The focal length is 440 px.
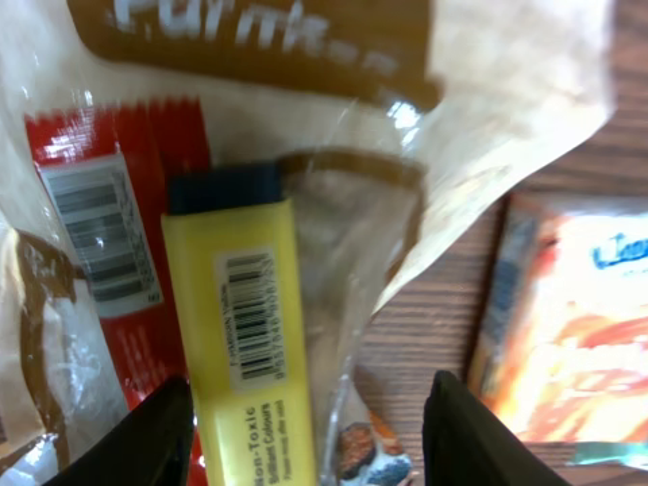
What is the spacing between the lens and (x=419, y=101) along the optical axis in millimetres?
96

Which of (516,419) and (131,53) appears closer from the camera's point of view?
(131,53)

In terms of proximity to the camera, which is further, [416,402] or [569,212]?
[416,402]

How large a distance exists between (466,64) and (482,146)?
19mm

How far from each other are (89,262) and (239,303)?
32 millimetres

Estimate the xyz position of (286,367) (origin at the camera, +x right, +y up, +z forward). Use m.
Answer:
(-0.008, -0.027, 0.095)

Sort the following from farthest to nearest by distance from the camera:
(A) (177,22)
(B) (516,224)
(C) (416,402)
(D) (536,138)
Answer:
(C) (416,402)
(B) (516,224)
(D) (536,138)
(A) (177,22)

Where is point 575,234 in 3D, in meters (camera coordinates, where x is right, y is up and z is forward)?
(0.065, 0.002, 0.118)

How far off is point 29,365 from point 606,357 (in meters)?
0.159

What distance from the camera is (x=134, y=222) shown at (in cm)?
8.7

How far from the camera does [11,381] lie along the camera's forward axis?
0.110m

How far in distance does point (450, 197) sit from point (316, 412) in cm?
6.4

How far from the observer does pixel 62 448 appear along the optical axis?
0.117 meters

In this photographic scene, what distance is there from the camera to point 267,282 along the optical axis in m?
0.089

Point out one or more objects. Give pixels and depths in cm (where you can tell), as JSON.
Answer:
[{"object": "dark cap", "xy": [224, 189], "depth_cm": 8.4}, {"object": "crinkly clear-and-brown plastic packet", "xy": [497, 81]}]

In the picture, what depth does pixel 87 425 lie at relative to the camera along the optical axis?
0.113m

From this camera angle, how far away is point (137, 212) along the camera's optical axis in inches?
3.42

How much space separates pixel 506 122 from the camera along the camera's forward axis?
0.337 feet
